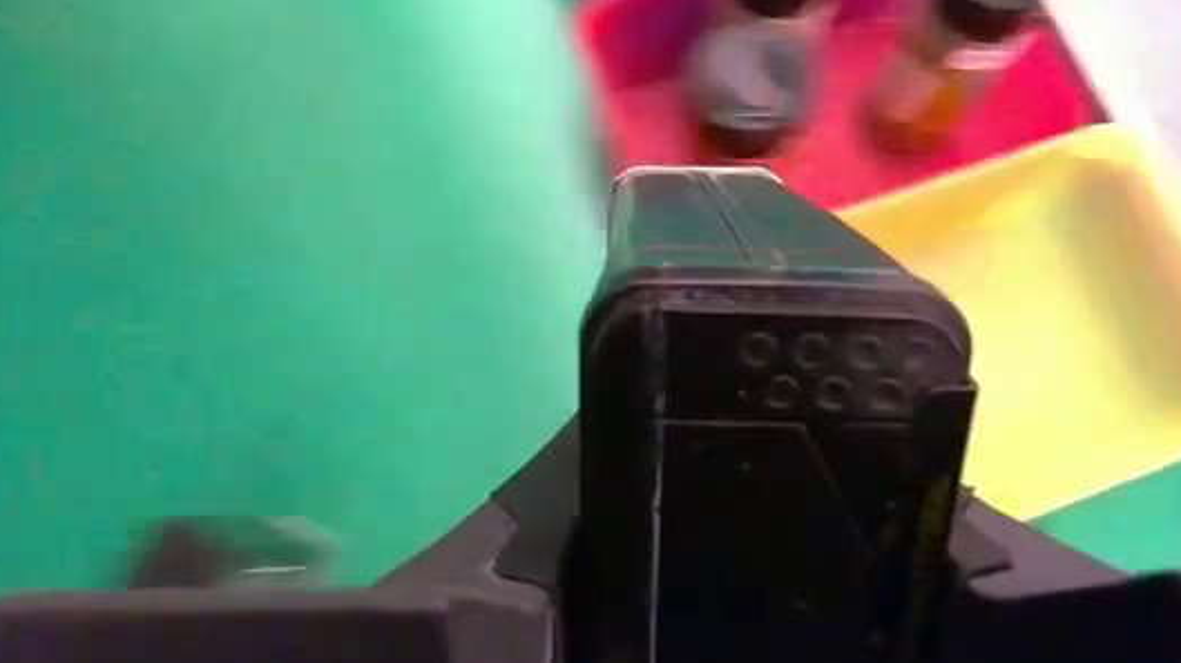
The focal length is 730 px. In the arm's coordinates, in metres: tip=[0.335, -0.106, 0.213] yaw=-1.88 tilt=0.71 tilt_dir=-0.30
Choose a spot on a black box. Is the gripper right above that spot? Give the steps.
Black box: pixel (773, 356)
Spot straight below the gripper: (707, 439)
Gap right in the picture ≈ 0.002 m
Gap up in the picture ≈ -0.002 m
Picture right, in the arm's axes = (cos(yaw), sin(yaw)) = (cos(-1.88), sin(-1.88)) = (-0.304, -0.953)
Picture up, in the arm's axes = (-sin(yaw), cos(yaw)) = (0.953, -0.304)
Move = gap right × picture right + gap up × picture up = 0.002 × (-0.304, -0.953) + (-0.002) × (0.953, -0.304) = (-0.003, -0.001) m
Target = tip + move = (0.335, -0.106) + (-0.003, -0.001) = (0.332, -0.107) m
Distance to move = √((-0.003)² + (-0.001)²) = 0.003 m
Lined up (within 0.02 m)? 0.003 < 0.02, so yes
